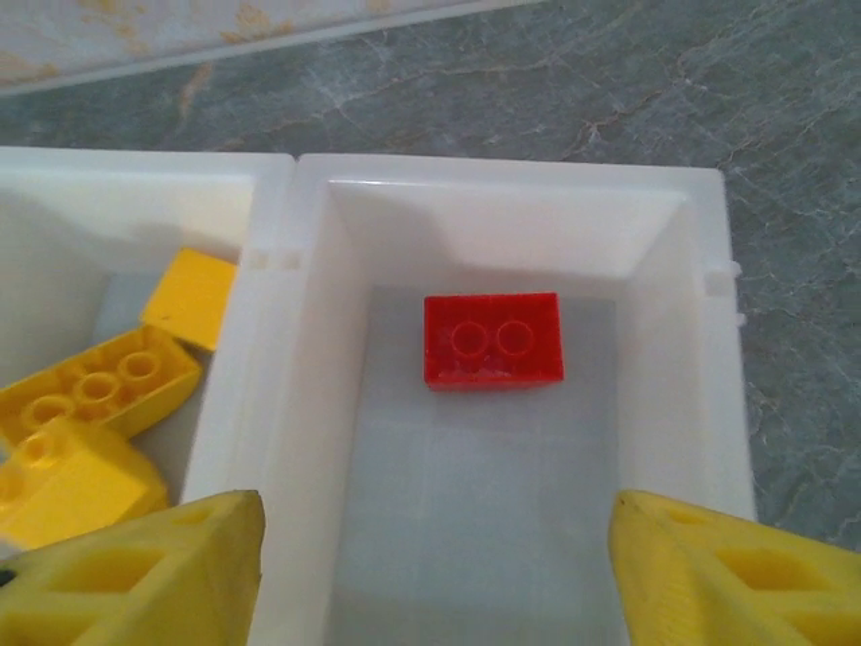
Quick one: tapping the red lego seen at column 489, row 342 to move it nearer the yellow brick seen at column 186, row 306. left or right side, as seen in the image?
right
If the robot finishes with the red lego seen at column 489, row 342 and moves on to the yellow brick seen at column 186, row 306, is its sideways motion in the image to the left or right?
left
